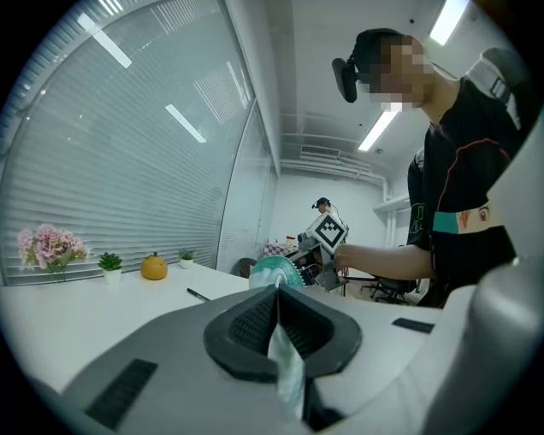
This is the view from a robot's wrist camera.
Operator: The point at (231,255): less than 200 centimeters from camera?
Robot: Yes
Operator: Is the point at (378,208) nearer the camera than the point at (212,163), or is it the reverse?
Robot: point at (212,163)
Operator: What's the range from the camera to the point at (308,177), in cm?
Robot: 331.4
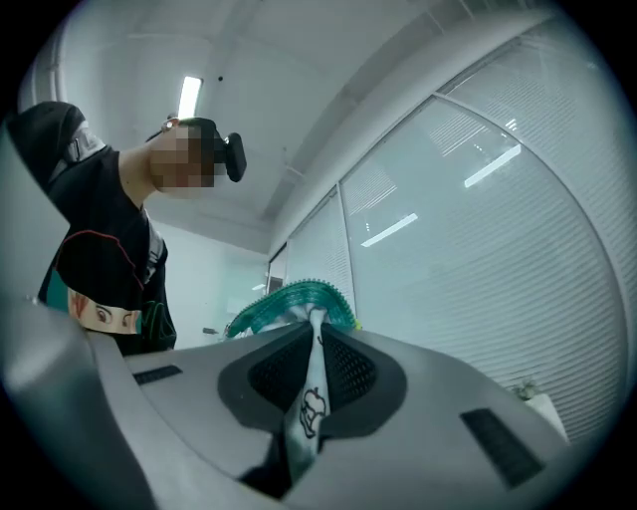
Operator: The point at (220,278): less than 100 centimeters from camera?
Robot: No
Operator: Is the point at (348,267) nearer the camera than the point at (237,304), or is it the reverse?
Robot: point at (348,267)
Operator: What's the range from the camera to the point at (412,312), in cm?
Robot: 56.0
